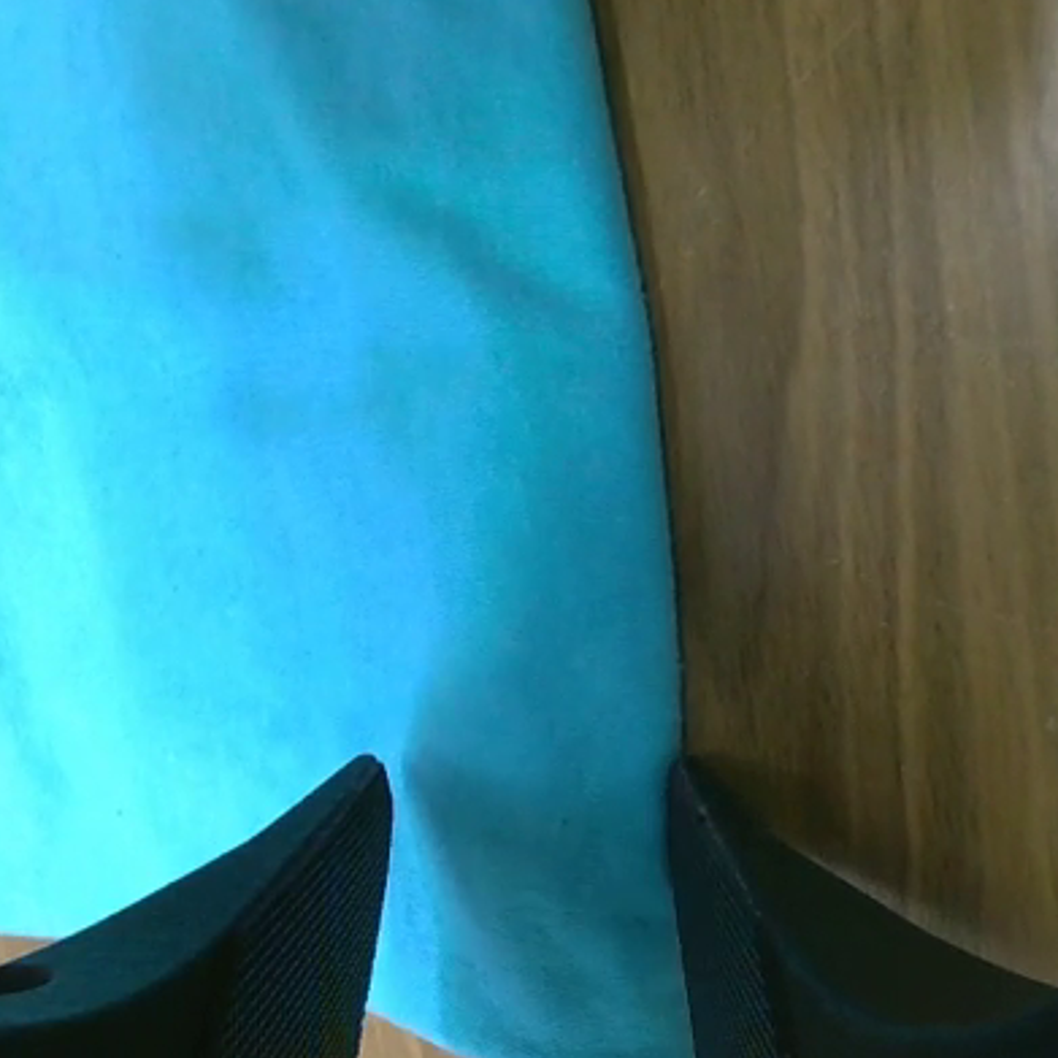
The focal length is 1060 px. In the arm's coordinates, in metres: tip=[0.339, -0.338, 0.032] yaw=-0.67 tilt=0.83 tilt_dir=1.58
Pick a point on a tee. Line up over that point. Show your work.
Tee: pixel (185, 388)
Going straight down, the gripper lands at: (524, 779)
Offset right in the picture ~ -0.066 m
Offset up in the picture ~ 0.053 m
Picture right, in the arm's axes = (cos(yaw), sin(yaw)) = (cos(-0.67), sin(-0.67)) = (0.784, -0.621)
Picture up, in the arm's axes = (-sin(yaw), cos(yaw)) = (0.621, 0.784)
Move = offset right * picture right + offset up * picture up = -0.066 * (0.784, -0.621) + 0.053 * (0.621, 0.784) = (-0.019, 0.083) m
Goal = tip + move = (0.339, -0.338) + (-0.019, 0.083) = (0.320, -0.255) m
Length of the move = sqrt((-0.019)**2 + 0.083**2) = 0.085 m
Lined up to begin with (within 0.02 m)? 0.085 >= 0.02, so no
